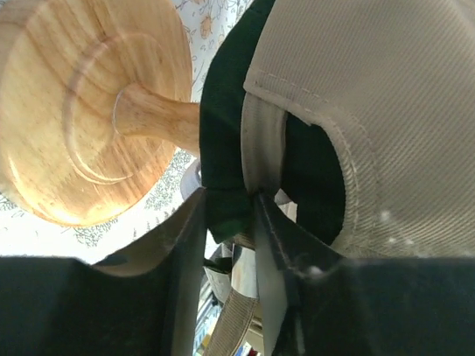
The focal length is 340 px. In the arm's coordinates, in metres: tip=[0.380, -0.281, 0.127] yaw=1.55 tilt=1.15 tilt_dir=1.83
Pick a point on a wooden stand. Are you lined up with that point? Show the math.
Wooden stand: pixel (80, 110)
Where the gripper would land if lowered vertically: (80, 145)
Gap right in the picture ≈ 0.007 m
Gap up in the picture ≈ 0.017 m
Picture right, in the arm's axes = (cos(yaw), sin(yaw)) = (cos(1.55), sin(1.55)) = (0.021, 1.000)
Picture up, in the arm's axes = (-sin(yaw), cos(yaw)) = (-1.000, 0.021)
Move = gap right * picture right + gap up * picture up = 0.007 * (0.021, 1.000) + 0.017 * (-1.000, 0.021) = (-0.017, 0.007) m
Goal = tip + move = (0.380, -0.281) + (-0.017, 0.007) = (0.363, -0.274) m
Distance to move = sqrt((-0.017)^2 + 0.007^2) = 0.018 m
Lined up (within 0.02 m)? 0.018 < 0.02, so yes
